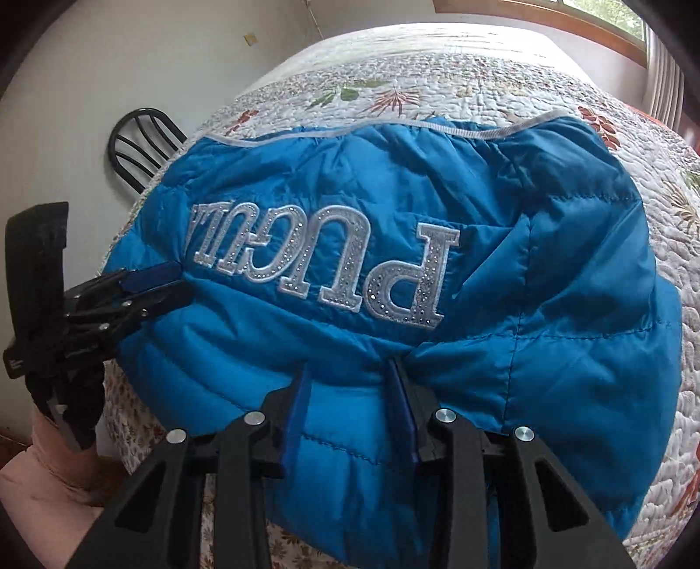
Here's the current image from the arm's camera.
[request] From this vantage point, how far off is the point at (382, 112)?
A) 2.3 inches B) 22.0 inches C) 10.4 inches D) 4.9 inches
[reply] C)
[request] what is the distance from camera to the point at (438, 229) minus the distance to the point at (469, 365)
A) 0.6 inches B) 1.2 inches
[reply] B)
[request] From this vantage point, how far off is the point at (149, 357)?
A) 5.5 inches B) 2.6 inches
[reply] A)
[request] Find the distance between the point at (354, 335) and the camera.
A) 3.2 inches B) 2.3 inches C) 6.6 inches D) 4.6 inches
[reply] D)
[request] Find the distance between the point at (182, 320) and the camera.
A) 13.2 inches B) 20.2 inches C) 8.6 inches D) 5.6 inches
[reply] D)
[request] Please tell me the depth of the point at (220, 392) as seen from the camera.
A) 4.7 inches B) 9.5 inches
[reply] A)
[request] What's the distance between the point at (149, 357) and the point at (382, 112)?
A) 13.3 inches B) 23.8 inches
[reply] A)
